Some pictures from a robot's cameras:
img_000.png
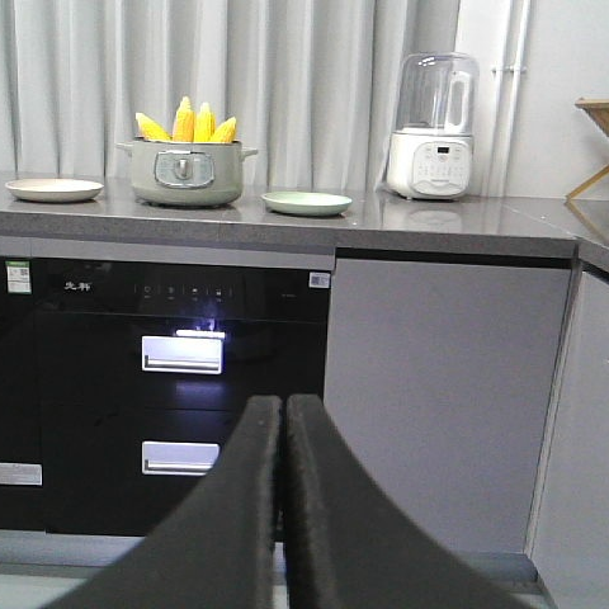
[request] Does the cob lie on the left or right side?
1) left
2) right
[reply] 1
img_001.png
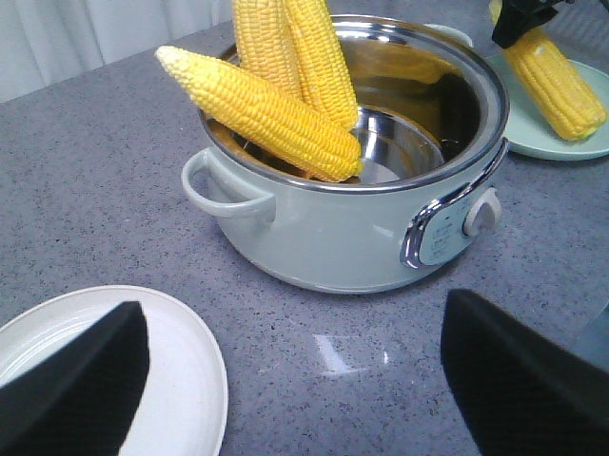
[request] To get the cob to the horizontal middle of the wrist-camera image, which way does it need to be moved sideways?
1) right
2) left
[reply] 2
